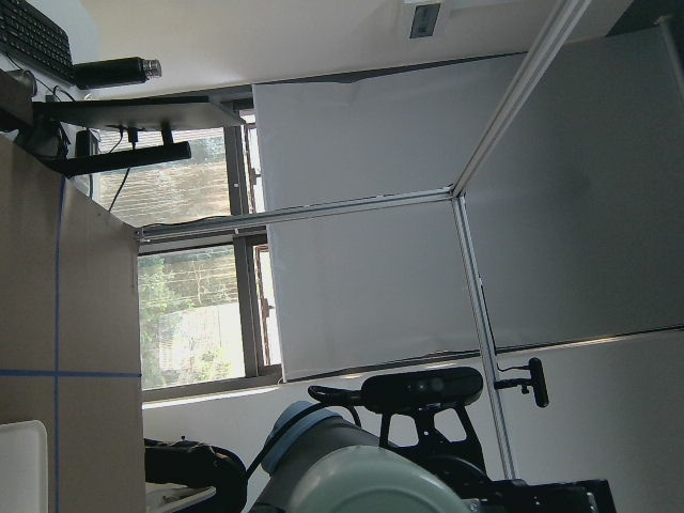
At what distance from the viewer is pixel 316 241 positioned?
2675mm

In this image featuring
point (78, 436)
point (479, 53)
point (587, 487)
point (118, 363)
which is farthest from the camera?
point (479, 53)

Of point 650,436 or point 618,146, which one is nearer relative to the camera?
point 650,436

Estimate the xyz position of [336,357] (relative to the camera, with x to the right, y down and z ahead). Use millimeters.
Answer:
(-31, 505, 2537)

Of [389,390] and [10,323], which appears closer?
[389,390]

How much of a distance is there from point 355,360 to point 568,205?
1436 mm

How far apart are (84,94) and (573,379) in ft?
7.747

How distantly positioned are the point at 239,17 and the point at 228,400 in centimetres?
181.9

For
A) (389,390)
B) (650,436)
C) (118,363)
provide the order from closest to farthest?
1. (389,390)
2. (118,363)
3. (650,436)

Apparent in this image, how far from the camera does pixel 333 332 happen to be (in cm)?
256.8

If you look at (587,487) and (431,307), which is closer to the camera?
(587,487)

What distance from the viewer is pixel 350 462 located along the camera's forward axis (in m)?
0.210

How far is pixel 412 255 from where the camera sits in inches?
104.88

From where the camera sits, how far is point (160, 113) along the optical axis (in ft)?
3.288

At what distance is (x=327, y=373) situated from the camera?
251.4 centimetres

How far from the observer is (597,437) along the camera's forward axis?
7.714 feet

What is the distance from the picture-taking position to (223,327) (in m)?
2.672

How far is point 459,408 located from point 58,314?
852mm

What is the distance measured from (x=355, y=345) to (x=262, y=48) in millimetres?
1640

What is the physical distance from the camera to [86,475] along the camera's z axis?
0.964 metres

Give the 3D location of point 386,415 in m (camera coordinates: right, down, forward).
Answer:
(0.032, 0.112, 0.356)

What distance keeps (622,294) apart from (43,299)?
2644mm

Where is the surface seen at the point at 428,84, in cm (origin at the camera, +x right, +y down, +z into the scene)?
(51.0, -103.2, 294.5)
